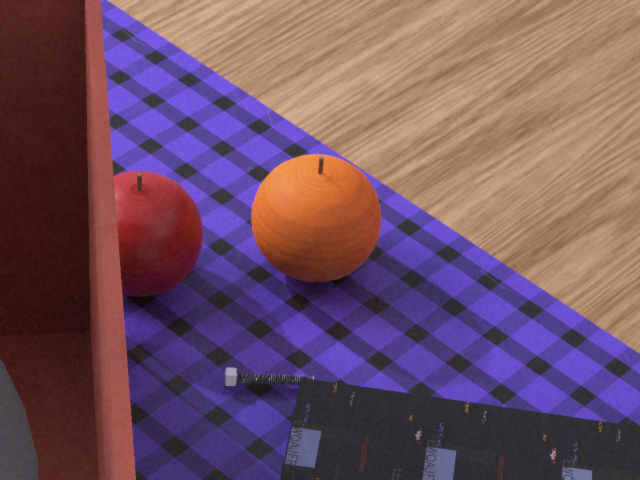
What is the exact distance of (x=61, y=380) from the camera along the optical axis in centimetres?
101.9

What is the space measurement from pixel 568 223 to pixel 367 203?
1.271m

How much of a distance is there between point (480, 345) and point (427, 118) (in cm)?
137.9

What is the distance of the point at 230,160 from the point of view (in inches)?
45.46

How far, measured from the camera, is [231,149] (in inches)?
45.74

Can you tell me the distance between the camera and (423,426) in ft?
3.266

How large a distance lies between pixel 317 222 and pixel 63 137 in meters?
0.152

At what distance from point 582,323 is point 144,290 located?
23.0 cm

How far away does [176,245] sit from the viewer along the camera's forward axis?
103.6 cm

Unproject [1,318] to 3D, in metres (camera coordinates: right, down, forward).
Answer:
(-0.160, 0.039, 1.030)

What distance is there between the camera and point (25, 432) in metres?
0.750

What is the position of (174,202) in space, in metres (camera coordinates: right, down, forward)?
(-0.074, -0.019, 1.041)

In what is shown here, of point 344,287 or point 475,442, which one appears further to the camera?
point 344,287

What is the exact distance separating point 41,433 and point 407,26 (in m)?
1.622

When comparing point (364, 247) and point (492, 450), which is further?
point (364, 247)

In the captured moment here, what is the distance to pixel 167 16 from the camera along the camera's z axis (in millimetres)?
2539

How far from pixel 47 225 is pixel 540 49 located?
161.4 centimetres

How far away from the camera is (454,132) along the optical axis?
7.900 feet

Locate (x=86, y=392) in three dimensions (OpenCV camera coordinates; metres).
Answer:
(-0.115, 0.075, 1.014)

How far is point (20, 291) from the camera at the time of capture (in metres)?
1.019
